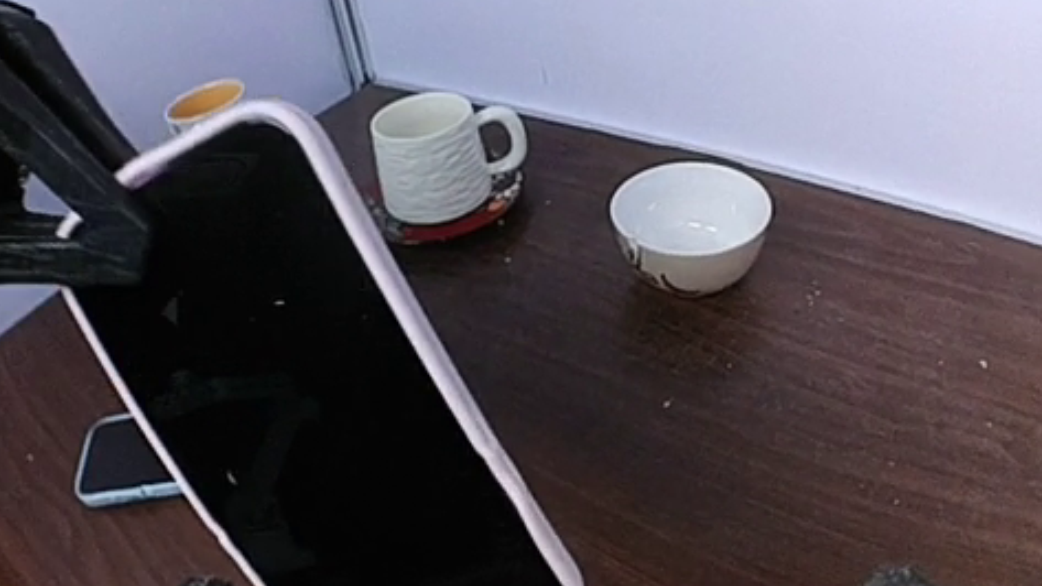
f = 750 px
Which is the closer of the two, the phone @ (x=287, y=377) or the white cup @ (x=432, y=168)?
phone
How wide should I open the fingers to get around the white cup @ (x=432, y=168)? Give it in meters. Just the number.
0.135
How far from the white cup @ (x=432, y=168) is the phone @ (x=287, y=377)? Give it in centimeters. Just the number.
47.4
